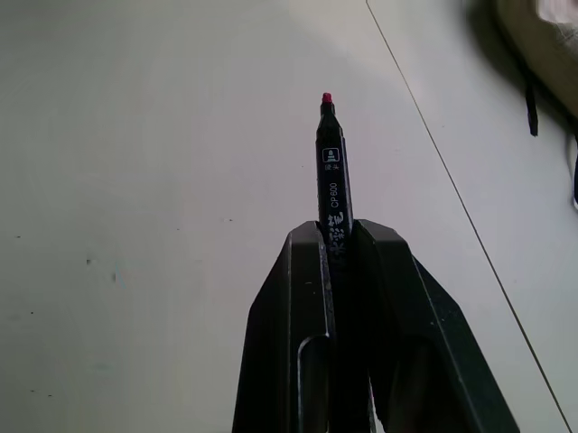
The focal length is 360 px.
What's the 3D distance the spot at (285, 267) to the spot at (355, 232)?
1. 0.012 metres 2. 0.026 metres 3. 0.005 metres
2
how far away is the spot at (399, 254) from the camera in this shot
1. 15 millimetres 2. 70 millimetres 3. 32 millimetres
2
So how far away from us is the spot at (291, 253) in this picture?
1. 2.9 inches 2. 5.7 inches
1
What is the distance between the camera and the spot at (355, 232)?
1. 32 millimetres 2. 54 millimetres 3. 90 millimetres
3
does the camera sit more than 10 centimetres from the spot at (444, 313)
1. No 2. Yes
1
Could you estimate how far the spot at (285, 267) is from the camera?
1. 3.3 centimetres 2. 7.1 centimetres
2
